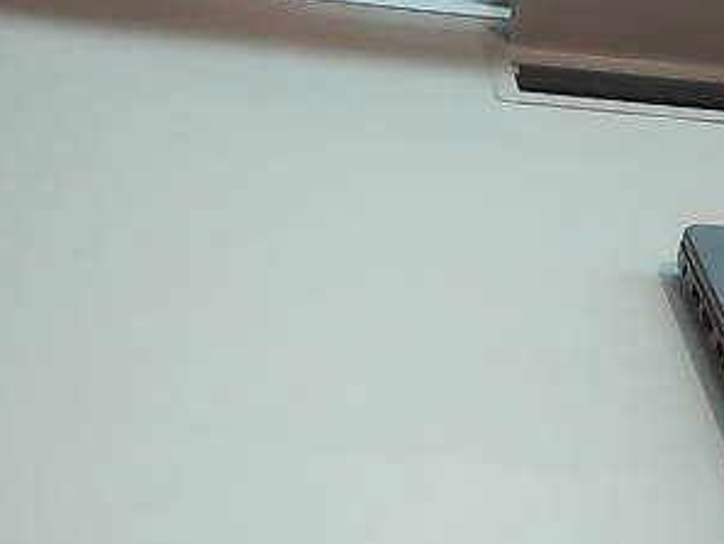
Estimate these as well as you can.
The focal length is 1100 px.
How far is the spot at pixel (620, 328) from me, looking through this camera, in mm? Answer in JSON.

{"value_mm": 439}

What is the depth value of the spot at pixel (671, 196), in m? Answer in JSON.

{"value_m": 0.558}

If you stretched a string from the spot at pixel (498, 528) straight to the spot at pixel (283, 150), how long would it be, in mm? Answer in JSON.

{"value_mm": 286}

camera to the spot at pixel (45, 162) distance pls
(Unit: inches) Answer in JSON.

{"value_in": 20.6}

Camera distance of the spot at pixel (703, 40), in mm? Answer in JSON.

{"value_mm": 746}

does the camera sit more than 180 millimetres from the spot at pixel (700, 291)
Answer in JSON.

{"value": true}

